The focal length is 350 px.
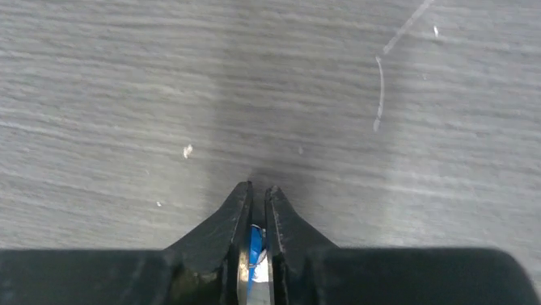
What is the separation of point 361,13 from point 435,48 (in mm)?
32

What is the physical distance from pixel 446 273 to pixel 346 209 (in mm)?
116

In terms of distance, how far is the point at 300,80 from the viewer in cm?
14.2

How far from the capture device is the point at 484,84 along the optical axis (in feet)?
0.447

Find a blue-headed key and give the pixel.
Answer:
(256, 247)

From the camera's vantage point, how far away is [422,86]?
0.138 metres

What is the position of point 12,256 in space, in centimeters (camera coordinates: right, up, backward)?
(-2.6, -1.0, -3.4)

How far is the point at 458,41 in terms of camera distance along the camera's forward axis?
135 millimetres

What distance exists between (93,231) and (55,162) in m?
0.036

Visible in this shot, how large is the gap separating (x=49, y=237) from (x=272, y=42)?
0.137 m

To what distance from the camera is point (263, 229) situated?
15.0cm

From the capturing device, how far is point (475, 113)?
0.138m

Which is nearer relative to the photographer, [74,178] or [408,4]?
[408,4]

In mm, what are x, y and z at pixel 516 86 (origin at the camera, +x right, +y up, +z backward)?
(95, 25, -135)

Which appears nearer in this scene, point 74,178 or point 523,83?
point 523,83

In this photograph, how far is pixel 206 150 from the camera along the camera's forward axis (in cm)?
14.9

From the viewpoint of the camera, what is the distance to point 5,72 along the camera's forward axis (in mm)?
151
